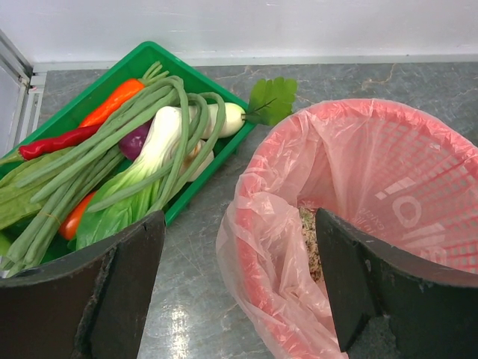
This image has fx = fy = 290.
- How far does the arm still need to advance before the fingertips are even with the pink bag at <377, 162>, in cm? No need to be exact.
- 15 cm
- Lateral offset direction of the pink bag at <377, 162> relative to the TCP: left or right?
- right
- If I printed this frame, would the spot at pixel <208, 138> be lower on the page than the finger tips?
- no
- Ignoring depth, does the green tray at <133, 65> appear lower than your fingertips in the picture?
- no
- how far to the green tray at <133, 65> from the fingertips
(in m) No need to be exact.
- 0.45 m
